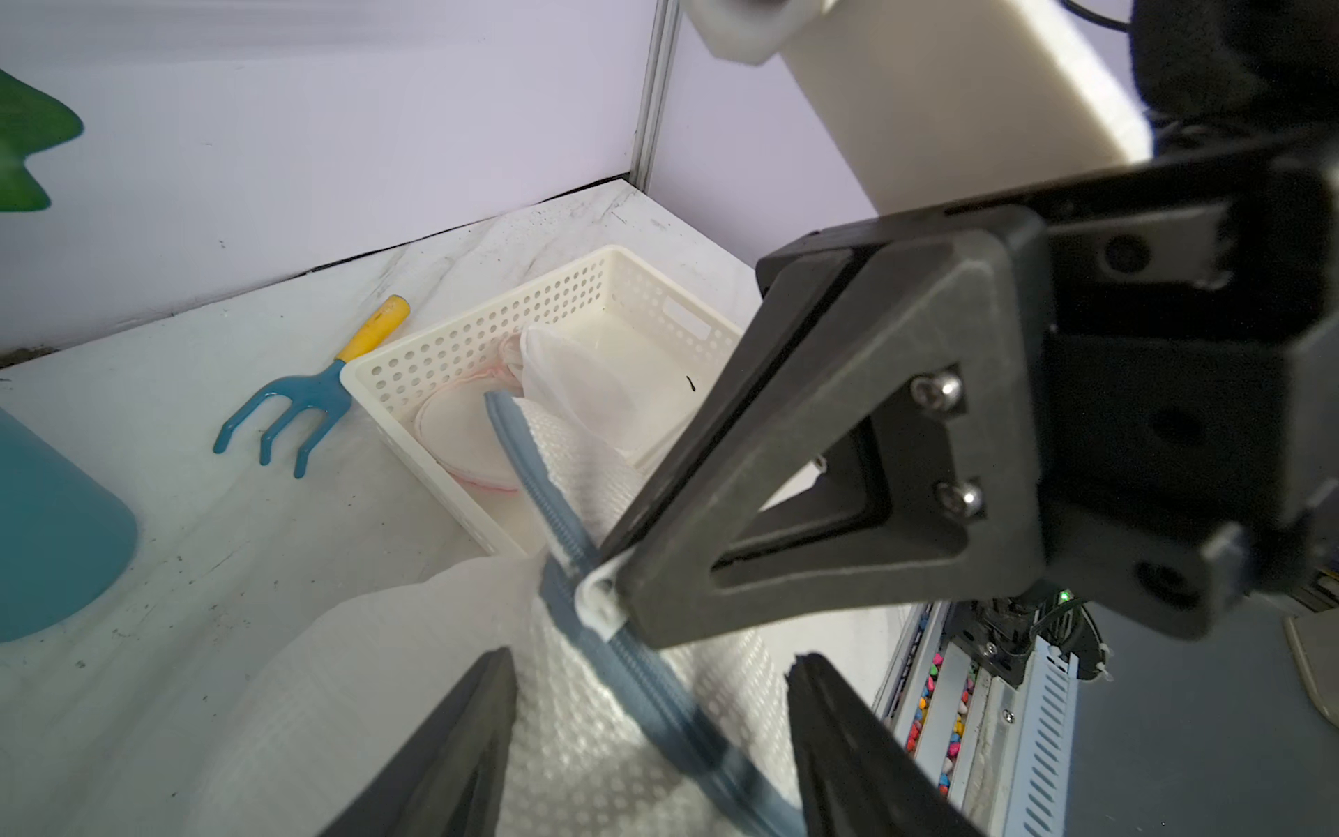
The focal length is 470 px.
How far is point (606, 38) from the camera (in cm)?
67.9
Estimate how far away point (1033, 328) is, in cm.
7.7
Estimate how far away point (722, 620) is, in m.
0.09
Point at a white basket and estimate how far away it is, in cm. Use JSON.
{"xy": [607, 300], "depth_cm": 61.2}
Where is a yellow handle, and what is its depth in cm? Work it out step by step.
Pixel: (392, 312)
Endpoints: (345, 361), (405, 300)
Size in the image = √((405 − 345)² + (361 − 300)²) = 86 px
Real size ≈ 9.0 cm
Distance = focal length × real size / size in the image = 470 × 9.0 / 86 = 49.2 cm
